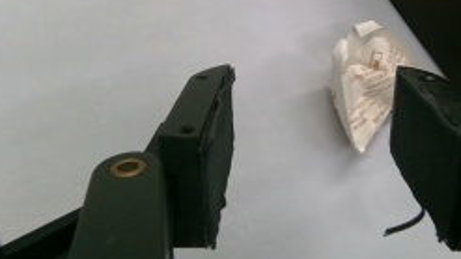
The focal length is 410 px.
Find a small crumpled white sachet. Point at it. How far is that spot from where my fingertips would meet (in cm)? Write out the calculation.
Where the fingertips would meet: at (312, 103), depth ≈ 11.4 cm
Small crumpled white sachet: at (364, 92), depth ≈ 16.0 cm
Forward = object depth − fingertip depth = 16.0 − 11.4 = 4.6 cm
Right of the fingertips ≈ 2.5 cm
Down from the fingertips ≈ -0.1 cm
Total distance = √(forward² + right² + down²) = √(4.6² + 2.5² + (-0.1)²) = 5.2 cm
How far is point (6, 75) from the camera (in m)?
0.156
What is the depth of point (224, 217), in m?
0.147
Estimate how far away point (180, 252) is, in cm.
14.0
